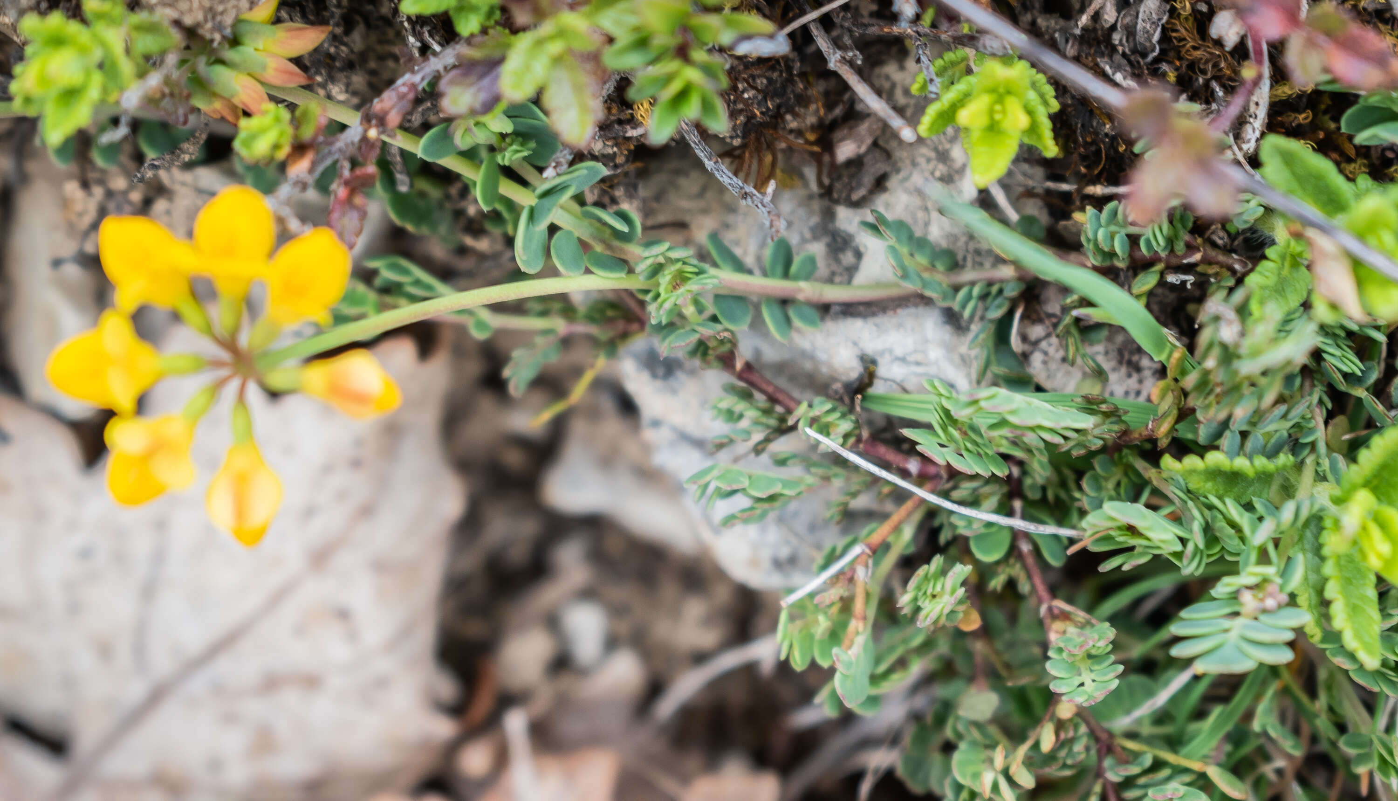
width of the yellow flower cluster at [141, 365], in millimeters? Around 22mm across.
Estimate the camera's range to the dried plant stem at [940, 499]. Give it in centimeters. 8.3cm from the camera.
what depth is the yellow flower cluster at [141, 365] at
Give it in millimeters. Roughly 65mm from the viewpoint.
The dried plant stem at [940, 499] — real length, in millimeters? My estimate is 25mm.
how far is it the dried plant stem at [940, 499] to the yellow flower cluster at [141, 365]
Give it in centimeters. Roughly 6.2cm in a straight line.
